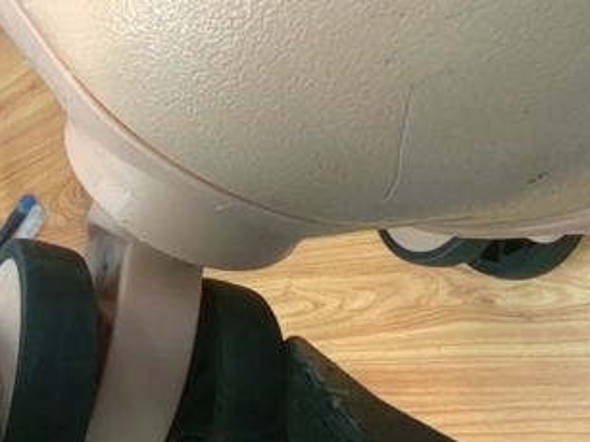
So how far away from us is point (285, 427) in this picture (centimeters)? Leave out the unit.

13.3

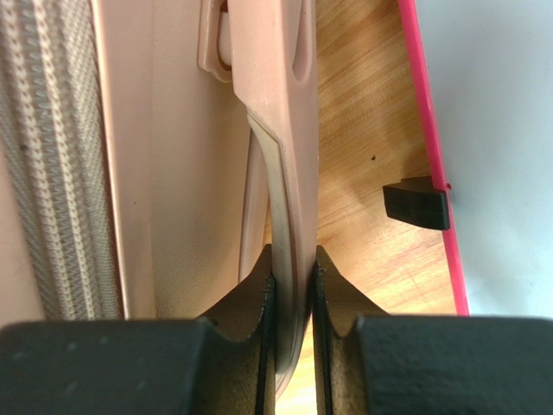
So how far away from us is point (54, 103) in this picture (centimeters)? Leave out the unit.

7.9

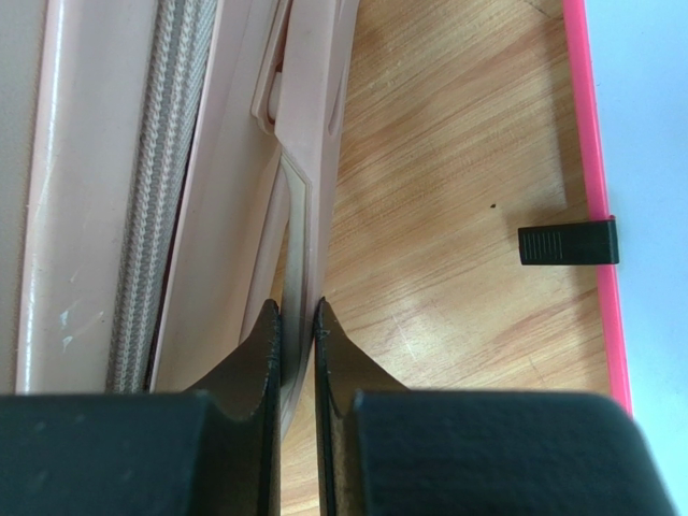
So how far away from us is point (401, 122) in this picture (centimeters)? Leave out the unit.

18.8

